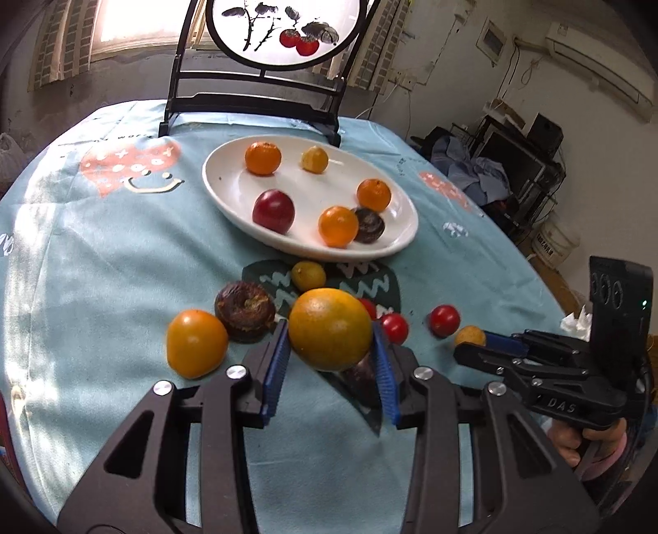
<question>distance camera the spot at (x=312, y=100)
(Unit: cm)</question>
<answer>about 101.0 cm</answer>
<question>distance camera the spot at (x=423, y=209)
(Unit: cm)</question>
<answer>about 37.3 cm</answer>
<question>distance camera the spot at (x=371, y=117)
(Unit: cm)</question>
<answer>about 114.5 cm</answer>
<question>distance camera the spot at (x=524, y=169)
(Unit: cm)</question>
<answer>about 107.2 cm</answer>
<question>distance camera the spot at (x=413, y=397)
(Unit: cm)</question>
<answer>about 7.2 cm</answer>
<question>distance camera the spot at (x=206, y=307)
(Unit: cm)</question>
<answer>about 16.6 cm</answer>
